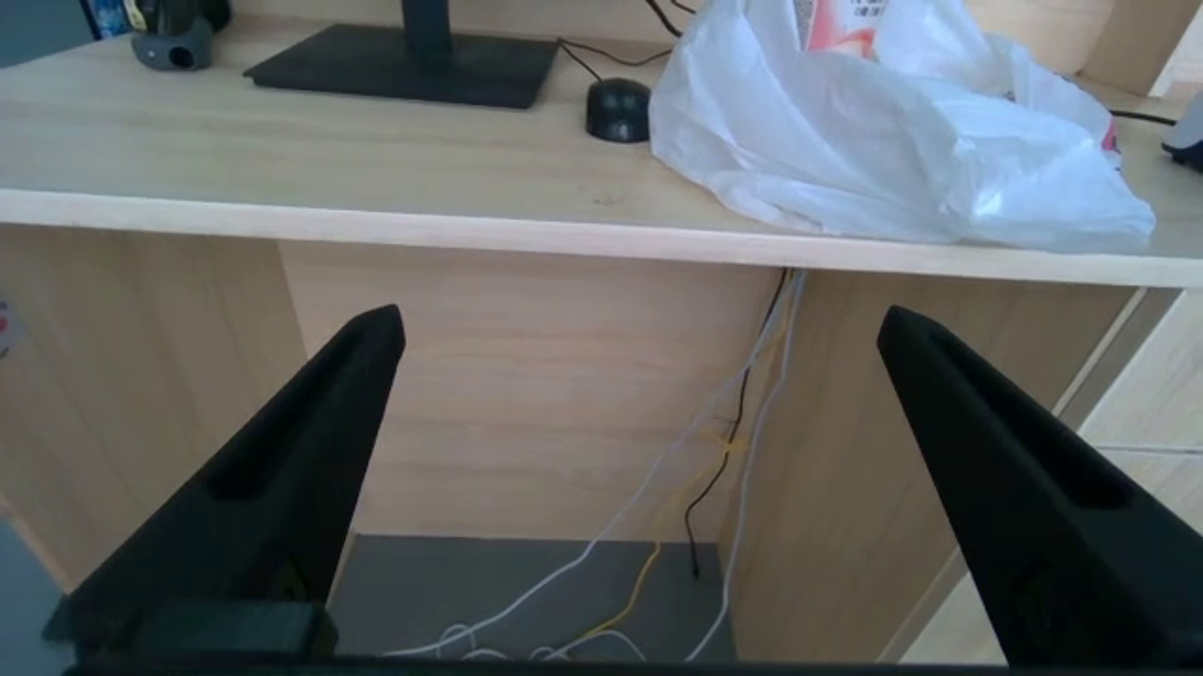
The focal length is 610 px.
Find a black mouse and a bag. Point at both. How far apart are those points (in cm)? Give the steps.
Black mouse: pixel (617, 109), depth ≈ 42.9 cm
Bag: pixel (884, 132), depth ≈ 27.4 cm
Offset across the image ≈ 13.5 cm
Depth offset = 42.9 - 27.4 = 15.5 cm
Straight-line distance = √(offset across the image² + depth offset²) = √(13.5² + 15.5²) = 20.6 cm
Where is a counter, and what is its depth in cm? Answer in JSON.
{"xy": [470, 169], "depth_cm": 37.8}
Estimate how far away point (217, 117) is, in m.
0.43
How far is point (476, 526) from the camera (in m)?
1.19
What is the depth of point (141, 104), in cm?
44.8
